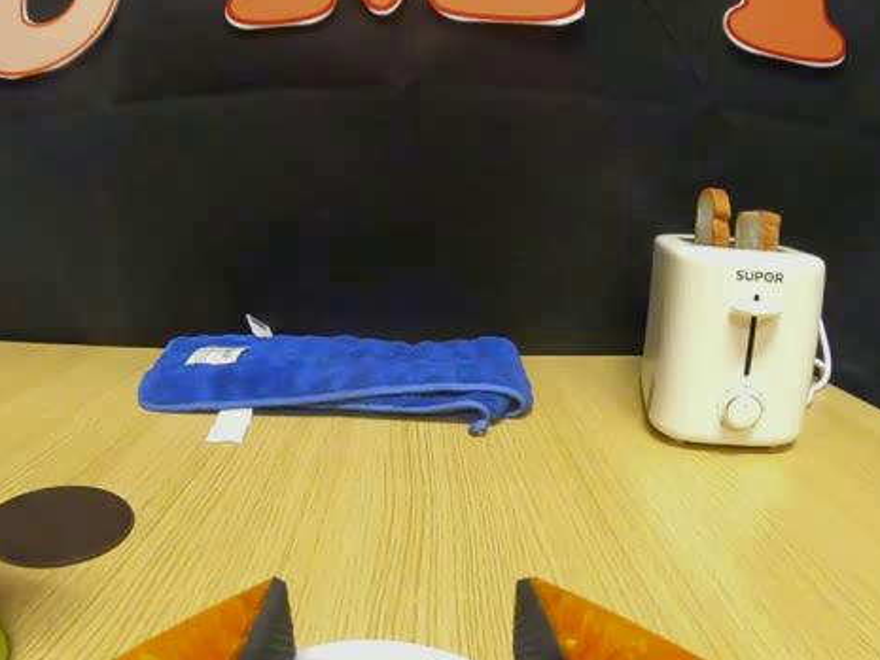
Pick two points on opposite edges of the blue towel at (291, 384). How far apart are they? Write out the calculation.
Physical size ≈ 35.7 cm
Edge pixels: (141, 383), (528, 386)
Size in pixels = √((528 − 141)² + (386 − 383)²) = 387 px
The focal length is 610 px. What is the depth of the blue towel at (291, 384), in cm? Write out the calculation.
Depth = focal length × physical size ÷ size in pixels = 610 × 35.7 ÷ 387 = 56.3 cm
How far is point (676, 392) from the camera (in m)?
0.43
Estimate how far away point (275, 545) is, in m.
0.30
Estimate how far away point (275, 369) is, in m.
0.54
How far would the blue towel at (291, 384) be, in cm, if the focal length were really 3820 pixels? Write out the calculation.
Depth = focal length × physical size ÷ size in pixels = 3820 × 35.7 ÷ 387 = 352.4 cm
